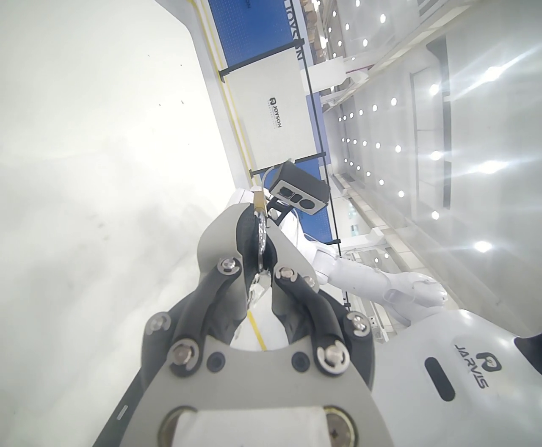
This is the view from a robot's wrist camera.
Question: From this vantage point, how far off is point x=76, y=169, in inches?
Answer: Measured from the camera, point x=76, y=169 is 8.9 inches away.

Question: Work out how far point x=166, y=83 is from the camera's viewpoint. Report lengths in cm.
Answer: The range from the camera to point x=166, y=83 is 42.5 centimetres.

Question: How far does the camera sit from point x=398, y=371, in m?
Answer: From the viewpoint of this photo, point x=398, y=371 is 0.353 metres away.

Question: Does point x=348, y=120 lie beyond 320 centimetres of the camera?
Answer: Yes.

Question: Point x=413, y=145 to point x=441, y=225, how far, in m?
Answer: Point x=413, y=145 and point x=441, y=225 are 2.334 metres apart.

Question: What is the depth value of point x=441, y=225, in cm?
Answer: From the viewpoint of this photo, point x=441, y=225 is 481.3 centimetres away.

